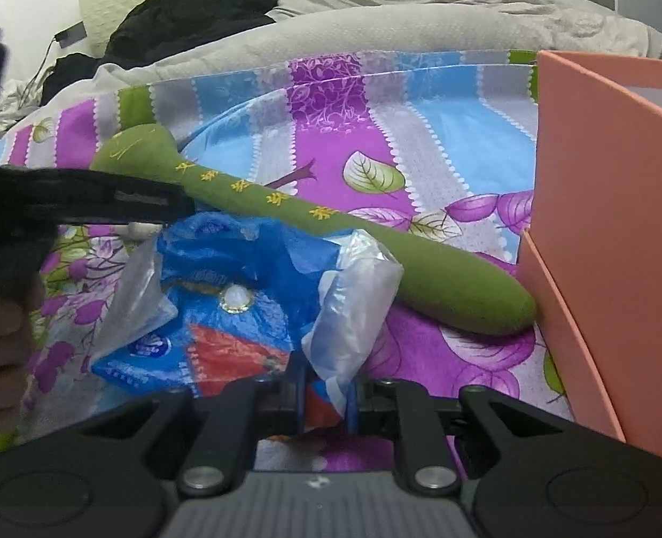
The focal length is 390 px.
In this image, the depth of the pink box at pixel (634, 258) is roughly 3 inches.
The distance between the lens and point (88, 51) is 54 inches.
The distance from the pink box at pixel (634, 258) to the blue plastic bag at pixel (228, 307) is 5 inches.
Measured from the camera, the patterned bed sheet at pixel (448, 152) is 12 inches away.
